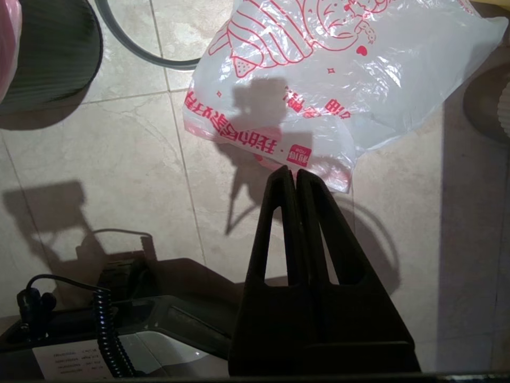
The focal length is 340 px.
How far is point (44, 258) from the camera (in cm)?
67.5
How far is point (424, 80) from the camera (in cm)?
49.3
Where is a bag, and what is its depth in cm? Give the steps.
Position in the image: (326, 73)
Edges: (224, 24), (433, 109)
Span in the image = sqrt((433 - 224)^2 + (109 - 24)^2) = 226 px
Physical span ≈ 33.4 cm
Depth = focal length * physical span / span in the image = 340 * 33.4 / 226 = 50.2 cm
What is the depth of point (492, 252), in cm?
71.6
